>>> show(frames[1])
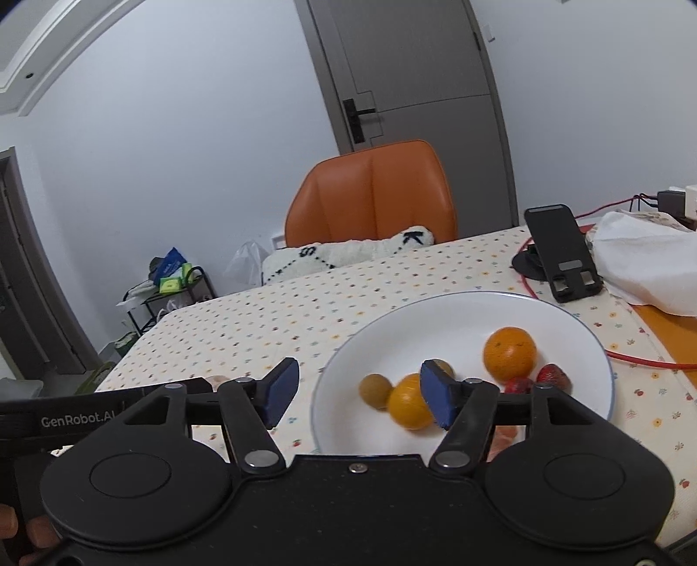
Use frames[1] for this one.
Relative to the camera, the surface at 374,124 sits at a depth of 150 cm.
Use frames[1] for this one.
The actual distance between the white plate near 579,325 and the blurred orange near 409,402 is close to 14 cm.
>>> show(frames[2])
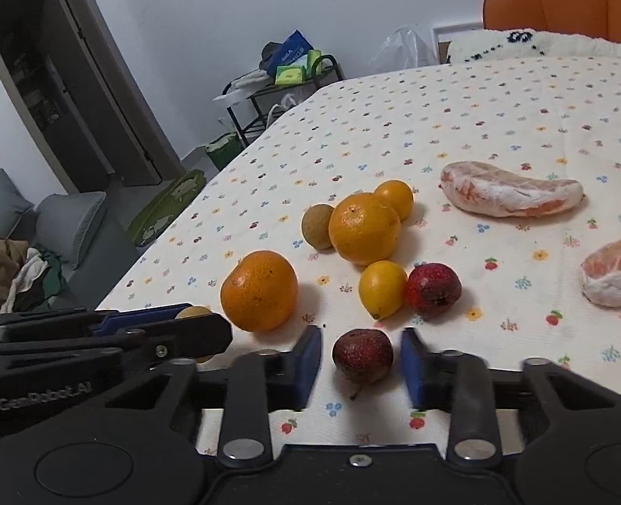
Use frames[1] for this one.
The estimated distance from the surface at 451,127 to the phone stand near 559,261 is 146 cm.
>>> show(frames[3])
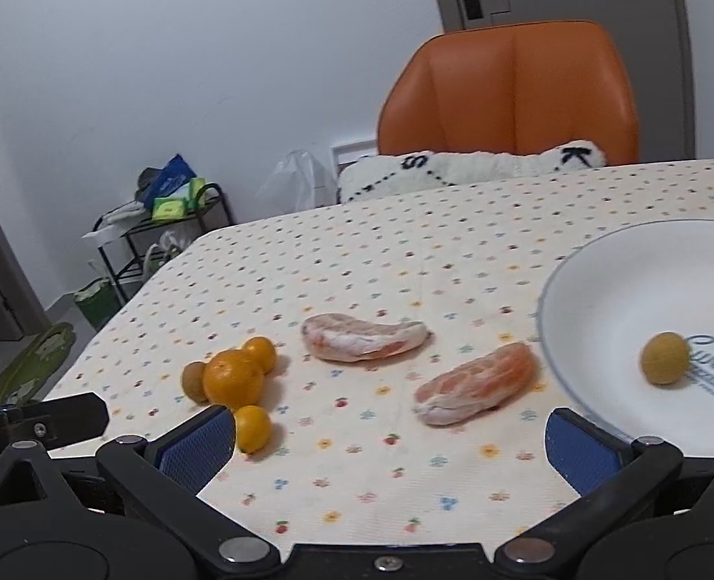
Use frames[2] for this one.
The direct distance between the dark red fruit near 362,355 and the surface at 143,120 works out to 279 cm.
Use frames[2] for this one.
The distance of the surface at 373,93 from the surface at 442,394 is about 40 cm.
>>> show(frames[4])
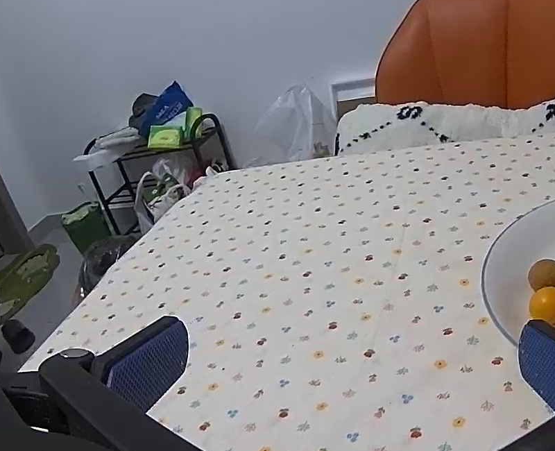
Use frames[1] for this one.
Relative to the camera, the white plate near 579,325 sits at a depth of 20 cm.
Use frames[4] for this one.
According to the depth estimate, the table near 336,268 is 46 cm from the camera.
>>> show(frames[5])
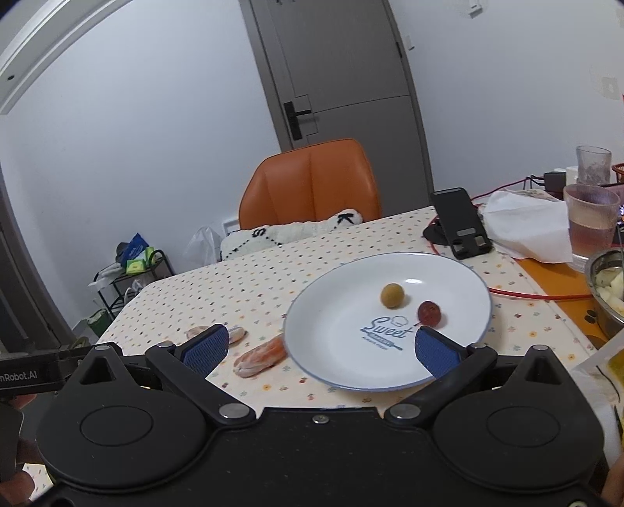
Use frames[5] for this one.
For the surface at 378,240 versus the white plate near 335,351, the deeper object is the surface at 378,240.
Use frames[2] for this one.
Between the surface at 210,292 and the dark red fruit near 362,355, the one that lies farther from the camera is the surface at 210,292.
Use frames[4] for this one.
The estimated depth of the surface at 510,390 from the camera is 28 cm.
